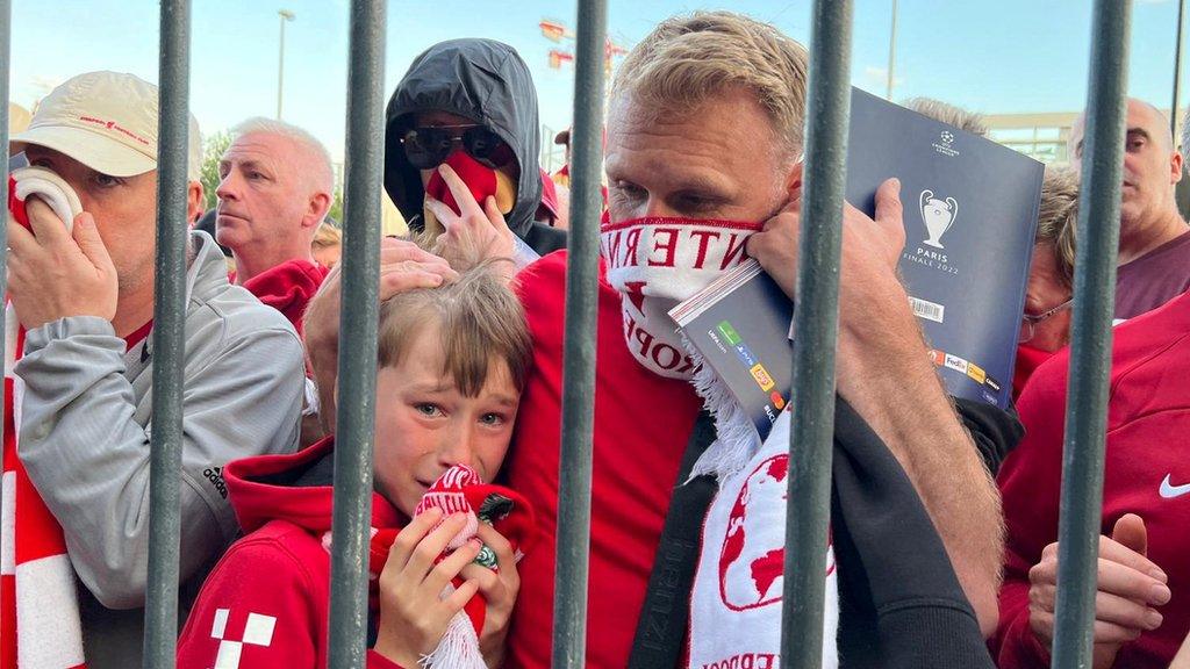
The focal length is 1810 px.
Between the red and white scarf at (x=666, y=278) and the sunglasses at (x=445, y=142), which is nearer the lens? the red and white scarf
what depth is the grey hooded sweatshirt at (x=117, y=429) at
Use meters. 1.815m
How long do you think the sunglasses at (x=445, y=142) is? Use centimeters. 13.7cm
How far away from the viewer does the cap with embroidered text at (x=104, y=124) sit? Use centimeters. 207.5cm
